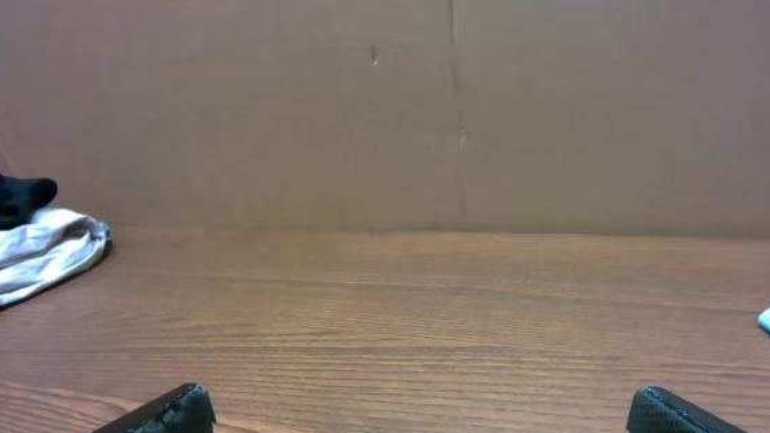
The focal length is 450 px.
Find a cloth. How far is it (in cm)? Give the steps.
Pixel: (36, 253)
Opposite edges: (26, 224), (52, 283)
Size in the image = sqrt((52 - 26)**2 + (283 - 224)**2) = 64 px
Actual size ~ 8.6 cm
Distance from the camera = focal length * actual size / size in the image = 450 * 8.6 / 64 = 60.5 cm
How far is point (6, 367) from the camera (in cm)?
43.7
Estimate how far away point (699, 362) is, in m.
0.36
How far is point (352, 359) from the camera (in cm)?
40.6
